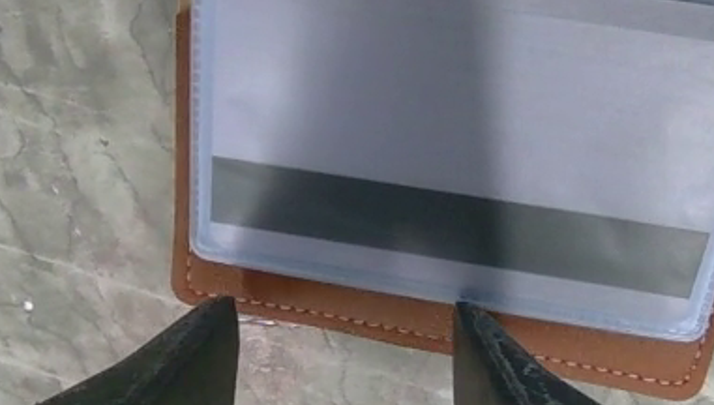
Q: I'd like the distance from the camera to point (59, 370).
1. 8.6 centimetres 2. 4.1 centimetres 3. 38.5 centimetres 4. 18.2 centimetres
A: 4
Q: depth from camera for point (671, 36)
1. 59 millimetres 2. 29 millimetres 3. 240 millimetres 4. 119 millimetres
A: 4
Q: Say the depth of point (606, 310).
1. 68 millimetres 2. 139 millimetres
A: 2
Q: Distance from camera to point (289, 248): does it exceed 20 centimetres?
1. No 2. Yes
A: 1
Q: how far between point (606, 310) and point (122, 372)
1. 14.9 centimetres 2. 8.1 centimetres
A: 2
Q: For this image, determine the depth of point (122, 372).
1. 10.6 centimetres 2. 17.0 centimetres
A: 1
